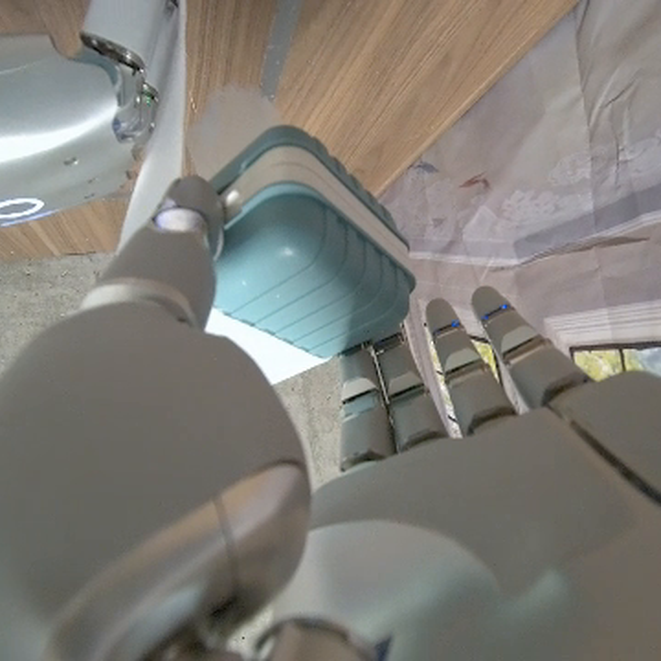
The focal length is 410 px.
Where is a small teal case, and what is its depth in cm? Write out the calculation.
Position in the image: (314, 281)
Endpoints: (217, 173), (380, 337)
Size in the image = √((380 − 217)² + (337 − 173)²) = 231 px
Real size ≈ 7.4 cm
Depth = focal length × real size ÷ size in the image = 410 × 7.4 ÷ 231 = 13.1 cm
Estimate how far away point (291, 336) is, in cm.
14.3
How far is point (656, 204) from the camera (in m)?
0.34
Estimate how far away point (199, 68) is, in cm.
35.2
